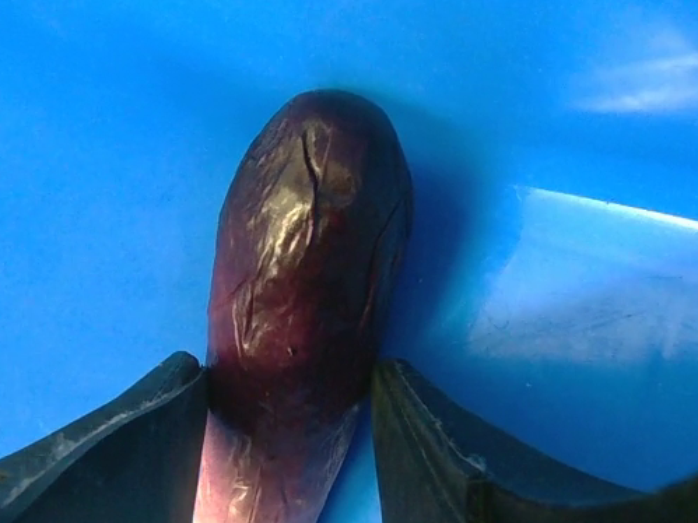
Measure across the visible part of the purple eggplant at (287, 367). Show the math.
Real span ≈ 3.6 cm
Opposite edges: (209, 347), (367, 388)
Span in pixels = √((367 - 209)² + (388 - 347)²) = 163 px
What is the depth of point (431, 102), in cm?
11.7
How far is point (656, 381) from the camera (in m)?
0.11
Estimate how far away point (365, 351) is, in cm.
13.0
